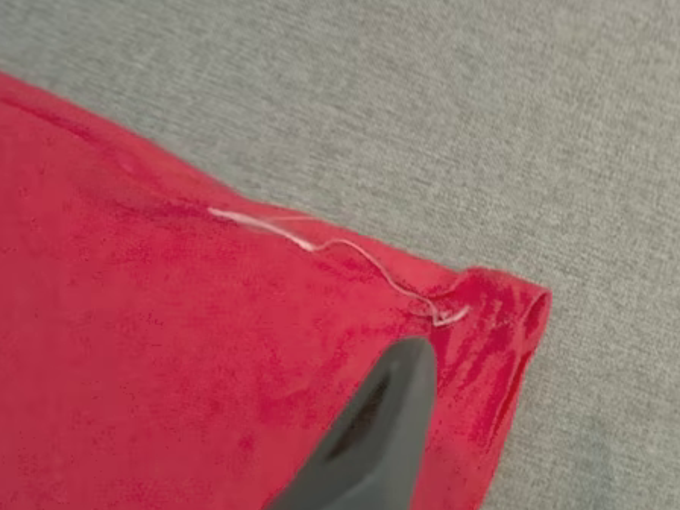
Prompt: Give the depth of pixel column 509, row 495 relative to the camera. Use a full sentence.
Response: Looking through the camera, pixel column 509, row 495 is about 180 mm away.

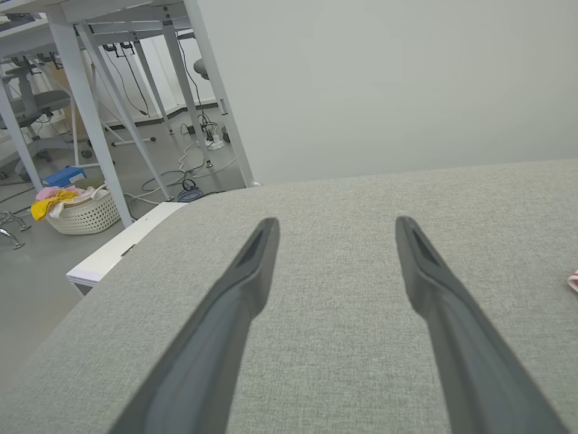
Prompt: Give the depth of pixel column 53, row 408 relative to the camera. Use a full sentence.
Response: Looking through the camera, pixel column 53, row 408 is about 244 mm away.

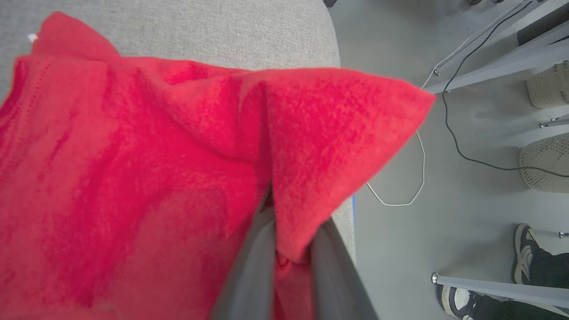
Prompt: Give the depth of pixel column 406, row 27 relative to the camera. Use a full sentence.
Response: Looking through the camera, pixel column 406, row 27 is about 1070 mm away.

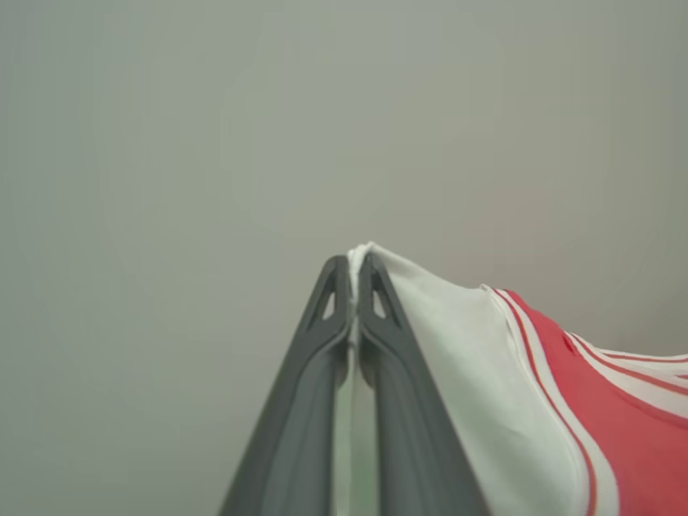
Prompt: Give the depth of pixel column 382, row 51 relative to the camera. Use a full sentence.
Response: Looking through the camera, pixel column 382, row 51 is about 377 mm away.

